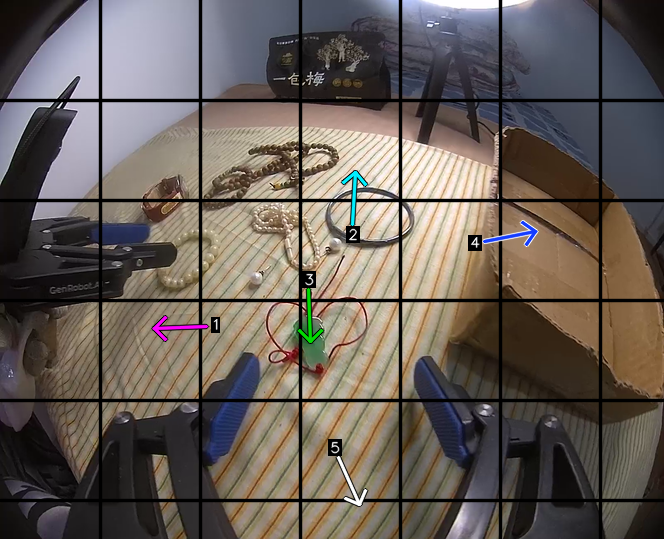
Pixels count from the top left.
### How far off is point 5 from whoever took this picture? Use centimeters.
9.2

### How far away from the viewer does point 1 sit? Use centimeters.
14.9

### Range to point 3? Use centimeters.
13.9

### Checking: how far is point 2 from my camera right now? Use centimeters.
23.3

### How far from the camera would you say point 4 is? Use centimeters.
17.8

